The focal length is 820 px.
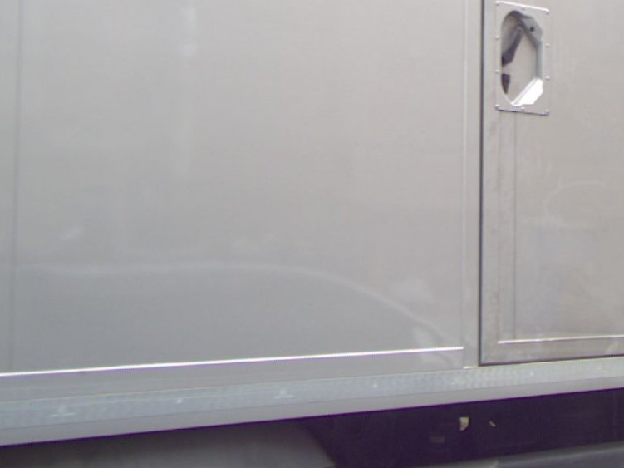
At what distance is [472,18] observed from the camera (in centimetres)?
215

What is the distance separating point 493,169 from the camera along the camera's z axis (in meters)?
2.17

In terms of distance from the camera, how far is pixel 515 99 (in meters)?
2.23

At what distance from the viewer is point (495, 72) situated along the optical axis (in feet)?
7.24

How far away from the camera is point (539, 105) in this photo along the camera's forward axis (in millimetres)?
2248

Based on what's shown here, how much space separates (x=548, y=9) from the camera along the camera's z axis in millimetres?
2210

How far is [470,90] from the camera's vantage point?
7.05 ft
